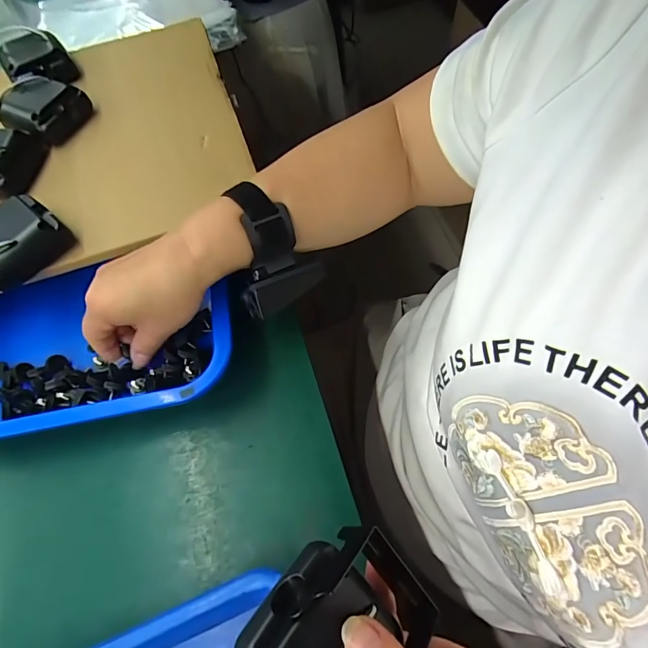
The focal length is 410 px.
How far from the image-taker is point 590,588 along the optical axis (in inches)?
7.77

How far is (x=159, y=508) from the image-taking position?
0.305 meters

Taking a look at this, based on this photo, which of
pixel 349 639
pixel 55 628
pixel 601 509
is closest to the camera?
pixel 349 639

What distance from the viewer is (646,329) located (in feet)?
0.570

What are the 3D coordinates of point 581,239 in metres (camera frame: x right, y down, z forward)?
(0.120, -0.039, 0.192)

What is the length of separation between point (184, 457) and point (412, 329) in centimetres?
24.2

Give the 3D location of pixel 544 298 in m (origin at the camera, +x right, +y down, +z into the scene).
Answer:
(0.112, -0.013, 0.208)

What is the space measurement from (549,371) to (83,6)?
0.804 m

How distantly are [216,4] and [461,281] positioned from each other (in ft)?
2.002

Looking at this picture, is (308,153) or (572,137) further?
(308,153)

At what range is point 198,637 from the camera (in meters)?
0.261

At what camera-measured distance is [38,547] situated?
0.301 metres

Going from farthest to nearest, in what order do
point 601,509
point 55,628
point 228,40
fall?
point 228,40 → point 55,628 → point 601,509

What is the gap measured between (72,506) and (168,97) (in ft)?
1.287

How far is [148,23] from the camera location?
608mm

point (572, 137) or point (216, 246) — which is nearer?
point (572, 137)

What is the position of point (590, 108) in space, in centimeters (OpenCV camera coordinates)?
(11.9, -9.6, 18.5)

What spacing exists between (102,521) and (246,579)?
0.127m

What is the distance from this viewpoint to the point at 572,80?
0.192 meters

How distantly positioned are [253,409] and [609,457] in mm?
238

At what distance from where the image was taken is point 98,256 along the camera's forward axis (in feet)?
1.146

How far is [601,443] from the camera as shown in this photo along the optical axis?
0.197 metres

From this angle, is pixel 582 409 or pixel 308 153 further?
pixel 308 153
